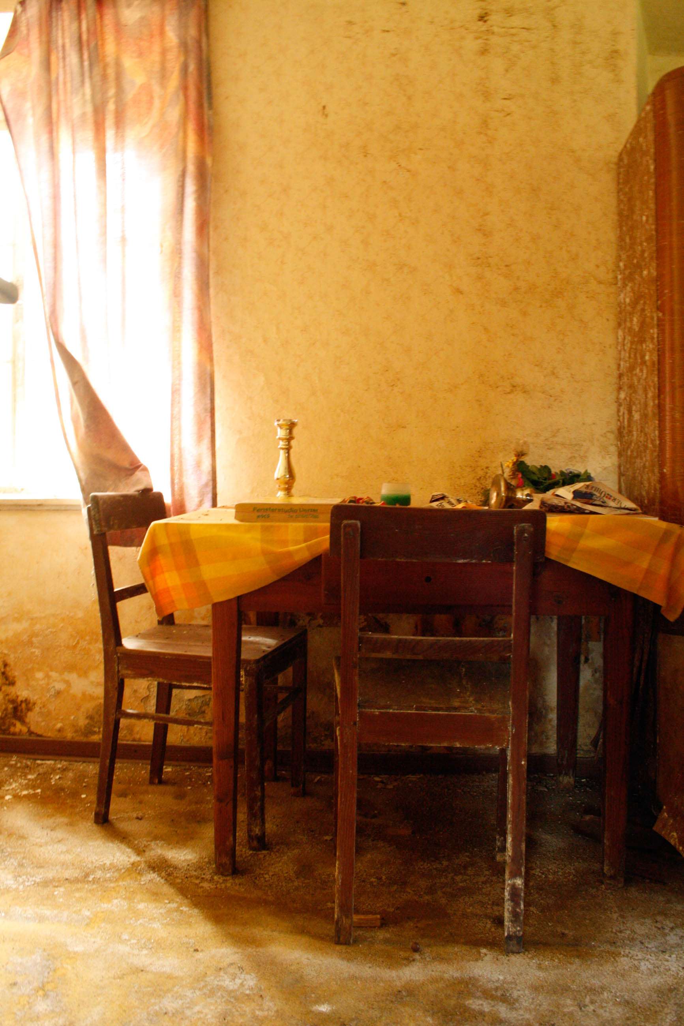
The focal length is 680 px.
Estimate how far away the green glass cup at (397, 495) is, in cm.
200.4
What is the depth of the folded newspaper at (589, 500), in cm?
186.2
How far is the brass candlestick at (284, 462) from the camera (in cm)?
216.2
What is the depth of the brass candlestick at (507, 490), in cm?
197.9
